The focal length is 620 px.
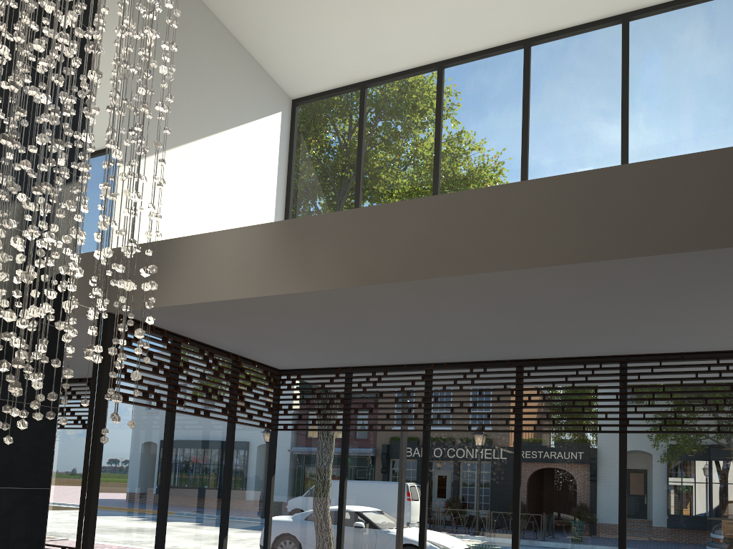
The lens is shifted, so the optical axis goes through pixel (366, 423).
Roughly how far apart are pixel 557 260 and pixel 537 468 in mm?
2573

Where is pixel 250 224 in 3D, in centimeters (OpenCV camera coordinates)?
(-119, -203, 630)

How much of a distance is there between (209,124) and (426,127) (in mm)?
2158

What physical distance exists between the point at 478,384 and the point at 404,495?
1272 millimetres

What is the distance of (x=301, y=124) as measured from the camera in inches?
274

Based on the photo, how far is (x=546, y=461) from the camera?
5.40 meters

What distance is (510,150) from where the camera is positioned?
5870mm

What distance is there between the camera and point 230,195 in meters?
6.00

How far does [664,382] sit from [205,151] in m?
4.53

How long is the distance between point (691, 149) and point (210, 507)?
206 inches

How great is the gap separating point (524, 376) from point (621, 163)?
2.04 metres

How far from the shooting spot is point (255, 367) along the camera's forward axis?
620cm

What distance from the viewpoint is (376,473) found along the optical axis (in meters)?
6.08

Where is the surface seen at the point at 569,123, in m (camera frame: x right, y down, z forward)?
(1.86, -2.75, 5.66)

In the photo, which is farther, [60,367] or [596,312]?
[60,367]

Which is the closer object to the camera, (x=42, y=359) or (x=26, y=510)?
(x=42, y=359)

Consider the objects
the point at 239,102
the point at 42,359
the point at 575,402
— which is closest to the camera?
the point at 42,359

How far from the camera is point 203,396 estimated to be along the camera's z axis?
222 inches

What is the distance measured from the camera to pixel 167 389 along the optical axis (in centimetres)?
508

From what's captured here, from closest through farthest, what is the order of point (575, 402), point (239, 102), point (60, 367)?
1. point (60, 367)
2. point (575, 402)
3. point (239, 102)

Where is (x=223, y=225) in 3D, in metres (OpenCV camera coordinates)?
(-1.37, -1.89, 5.92)

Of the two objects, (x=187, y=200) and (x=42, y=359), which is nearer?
(x=42, y=359)

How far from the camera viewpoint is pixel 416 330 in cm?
470
